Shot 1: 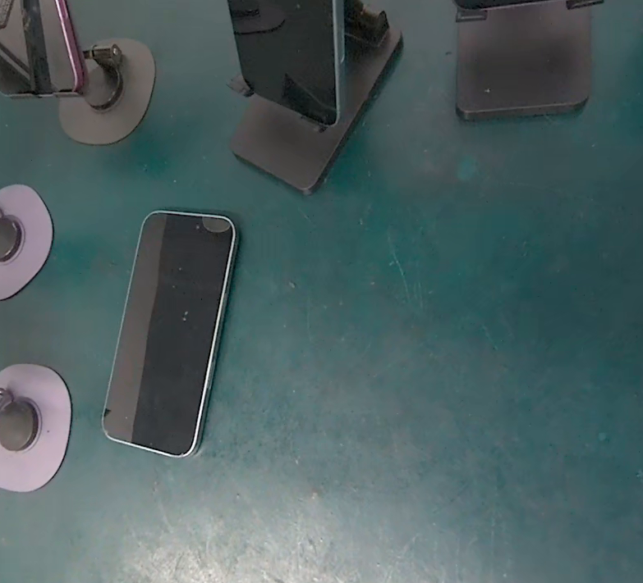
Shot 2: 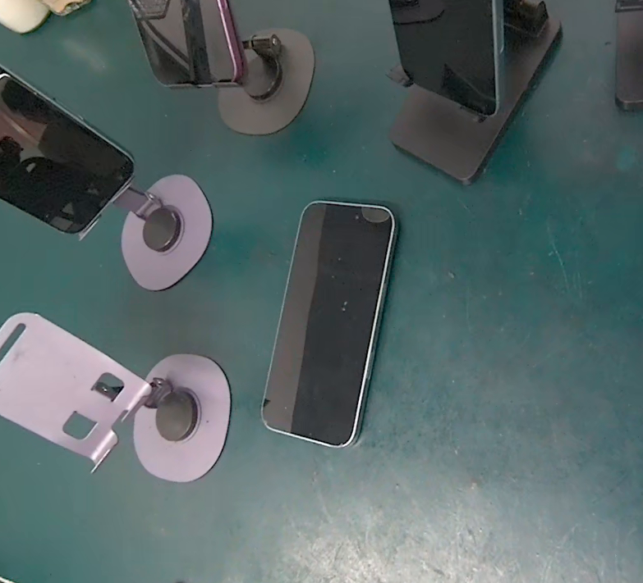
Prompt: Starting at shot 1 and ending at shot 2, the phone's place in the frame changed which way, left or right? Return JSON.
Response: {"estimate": "right"}

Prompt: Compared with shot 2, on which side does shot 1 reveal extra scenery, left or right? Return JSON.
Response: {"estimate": "right"}

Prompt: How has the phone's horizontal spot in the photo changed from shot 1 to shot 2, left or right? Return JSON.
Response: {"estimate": "right"}

